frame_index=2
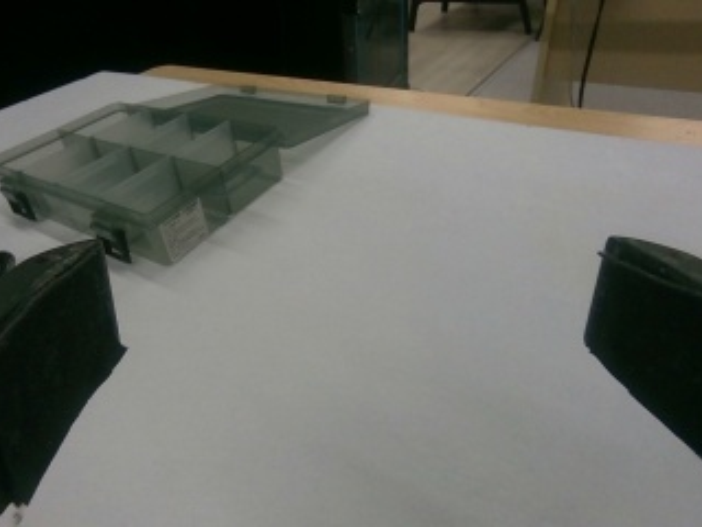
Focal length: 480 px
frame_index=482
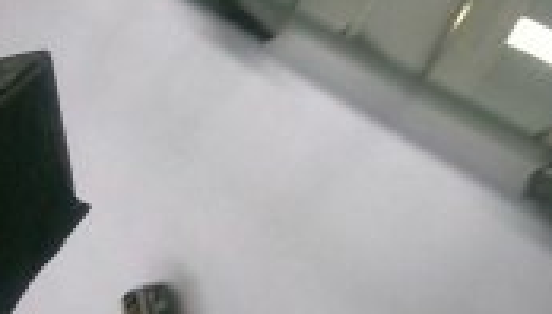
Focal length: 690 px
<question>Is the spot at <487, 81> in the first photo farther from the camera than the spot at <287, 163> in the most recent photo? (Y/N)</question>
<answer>Y</answer>
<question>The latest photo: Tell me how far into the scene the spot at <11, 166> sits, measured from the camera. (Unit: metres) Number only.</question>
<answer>0.078</answer>
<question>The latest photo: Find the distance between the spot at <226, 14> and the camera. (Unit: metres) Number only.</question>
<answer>0.186</answer>
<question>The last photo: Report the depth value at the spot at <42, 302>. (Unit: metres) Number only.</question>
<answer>0.231</answer>
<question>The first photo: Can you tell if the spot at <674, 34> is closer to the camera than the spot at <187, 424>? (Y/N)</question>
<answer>N</answer>
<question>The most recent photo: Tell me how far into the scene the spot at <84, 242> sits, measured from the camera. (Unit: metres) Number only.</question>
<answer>0.228</answer>
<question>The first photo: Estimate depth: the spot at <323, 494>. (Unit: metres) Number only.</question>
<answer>0.172</answer>
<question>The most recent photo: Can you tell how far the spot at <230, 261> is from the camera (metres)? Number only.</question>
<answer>0.199</answer>
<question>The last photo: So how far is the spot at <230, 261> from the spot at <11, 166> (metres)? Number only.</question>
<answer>0.125</answer>
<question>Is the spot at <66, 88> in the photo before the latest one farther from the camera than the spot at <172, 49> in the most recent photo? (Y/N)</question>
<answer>Y</answer>
